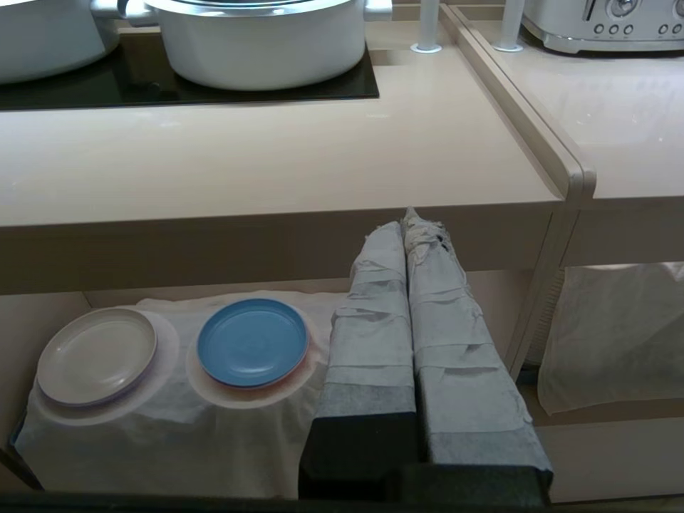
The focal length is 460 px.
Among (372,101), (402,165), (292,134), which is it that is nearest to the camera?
(402,165)

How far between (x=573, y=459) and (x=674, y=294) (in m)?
0.39

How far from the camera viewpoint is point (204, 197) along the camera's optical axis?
487 mm

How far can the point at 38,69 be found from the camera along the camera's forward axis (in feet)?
2.37

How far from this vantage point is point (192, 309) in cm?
95.0

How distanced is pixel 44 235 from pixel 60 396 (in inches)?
17.50

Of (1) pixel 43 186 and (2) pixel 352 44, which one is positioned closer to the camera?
(1) pixel 43 186

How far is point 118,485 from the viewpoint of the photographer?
768 millimetres

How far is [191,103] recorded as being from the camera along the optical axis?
66.6cm

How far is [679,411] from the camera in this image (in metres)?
0.80

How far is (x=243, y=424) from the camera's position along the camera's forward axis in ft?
2.52

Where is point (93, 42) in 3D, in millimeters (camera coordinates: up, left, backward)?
(349, 404, -765)

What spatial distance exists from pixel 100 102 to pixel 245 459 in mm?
606

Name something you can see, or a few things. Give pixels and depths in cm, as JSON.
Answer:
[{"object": "blue plate", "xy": [251, 342], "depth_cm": 86.0}, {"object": "cream plate", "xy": [97, 353], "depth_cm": 85.5}, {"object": "white cloth", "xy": [143, 442], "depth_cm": 76.3}]

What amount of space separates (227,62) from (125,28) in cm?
39.8

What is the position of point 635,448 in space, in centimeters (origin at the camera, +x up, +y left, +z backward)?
(-38.1, -58.2, -86.7)

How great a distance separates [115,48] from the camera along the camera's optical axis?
824 millimetres

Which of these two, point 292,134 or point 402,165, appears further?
point 292,134
